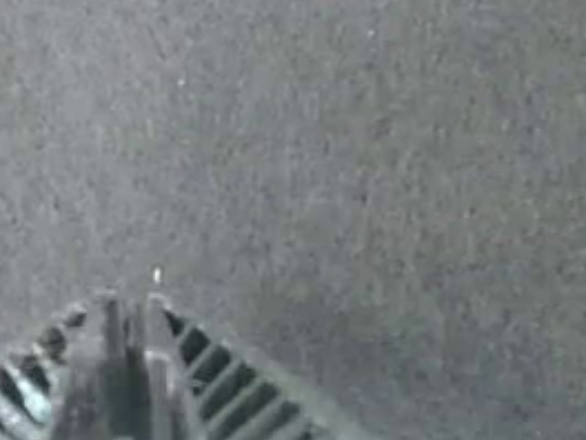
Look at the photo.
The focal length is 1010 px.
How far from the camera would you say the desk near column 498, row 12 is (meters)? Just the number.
0.139
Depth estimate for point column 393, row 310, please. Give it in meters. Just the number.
0.139
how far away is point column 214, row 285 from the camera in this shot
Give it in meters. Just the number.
0.141
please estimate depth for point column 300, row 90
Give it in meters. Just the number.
0.140
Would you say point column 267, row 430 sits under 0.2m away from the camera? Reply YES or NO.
YES
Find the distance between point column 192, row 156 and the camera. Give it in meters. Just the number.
0.141
